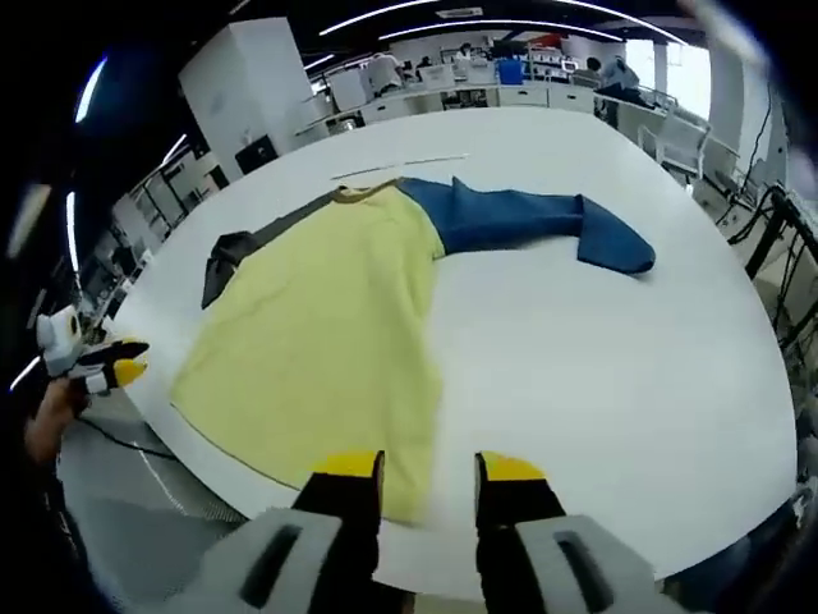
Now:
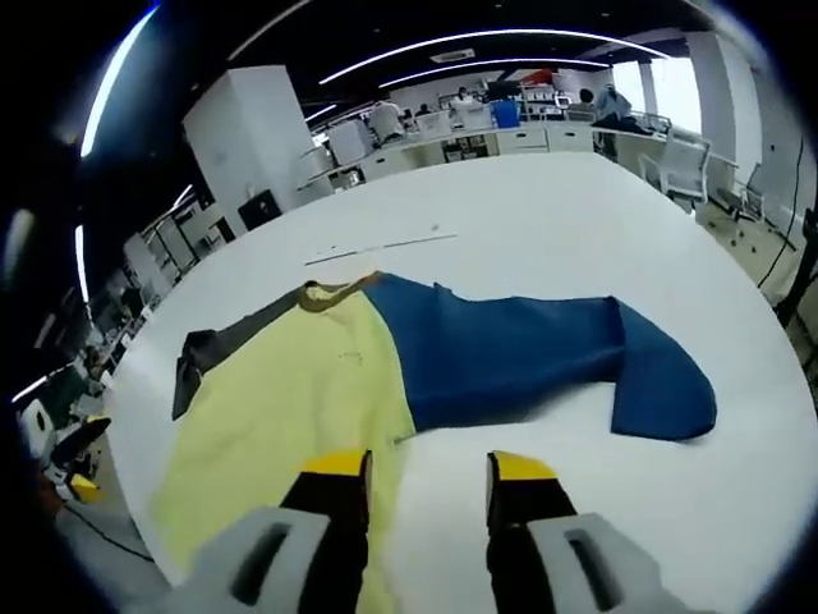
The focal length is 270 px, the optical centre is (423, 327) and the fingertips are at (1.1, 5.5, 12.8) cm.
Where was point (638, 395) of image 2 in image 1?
[595, 242]
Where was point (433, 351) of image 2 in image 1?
[455, 214]
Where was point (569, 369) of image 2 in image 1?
[545, 221]
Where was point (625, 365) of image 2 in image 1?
[584, 224]
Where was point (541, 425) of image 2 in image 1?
[528, 253]
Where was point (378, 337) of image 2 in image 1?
[410, 209]
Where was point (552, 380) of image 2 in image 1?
[534, 226]
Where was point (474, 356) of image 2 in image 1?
[483, 216]
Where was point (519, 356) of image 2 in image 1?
[513, 217]
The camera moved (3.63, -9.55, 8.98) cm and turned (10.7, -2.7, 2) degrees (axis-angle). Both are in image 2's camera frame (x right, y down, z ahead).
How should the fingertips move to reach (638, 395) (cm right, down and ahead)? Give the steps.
Match in image 1: (595, 242)
Lens distortion: too large to triangulate
Estimated depth ≈ 13.8 cm
Right of the camera ≈ 14.7 cm
Down from the camera ≈ 4.6 cm
Offset = (right, down, depth) - fingertips = (14.7, 4.6, 13.8) - (1.1, 5.5, 12.8) = (13.6, -0.9, 1.0) cm
Between the fingers? no
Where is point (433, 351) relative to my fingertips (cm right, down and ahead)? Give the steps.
Match in image 1: (455, 214)
Lens distortion: too large to triangulate
Estimated depth ≈ 21.6 cm
Right of the camera = (x - centre x) · depth / focal length = (433 - 423) · 21.6 / 270 = 0.8 cm
Down from the camera = (y - centre y) · depth / focal length = (351 - 327) · 21.6 / 270 = 1.9 cm
Offset = (right, down, depth) - fingertips = (0.8, 1.9, 21.6) - (1.1, 5.5, 12.8) = (-0.3, -3.6, 8.8) cm
Between the fingers? no
